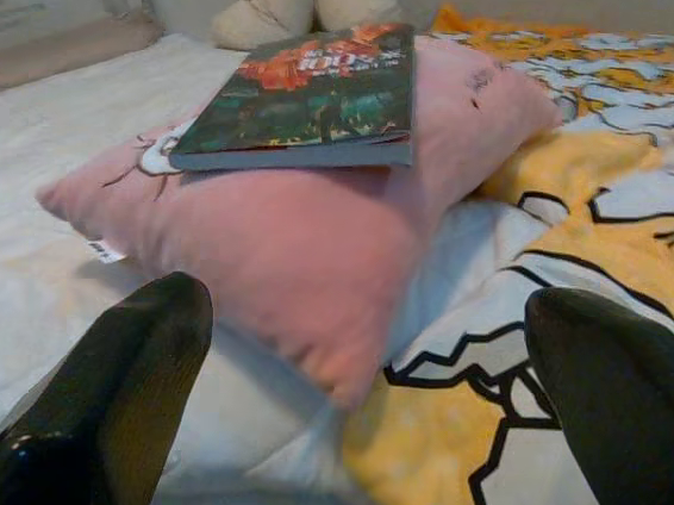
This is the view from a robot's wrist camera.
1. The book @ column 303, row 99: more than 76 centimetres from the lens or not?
No
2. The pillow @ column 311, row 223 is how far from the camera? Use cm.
Around 26.2 centimetres
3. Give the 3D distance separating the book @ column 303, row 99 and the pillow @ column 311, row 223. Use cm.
Around 10.4 centimetres
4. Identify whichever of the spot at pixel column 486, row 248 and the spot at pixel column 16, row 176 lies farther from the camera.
The spot at pixel column 16, row 176
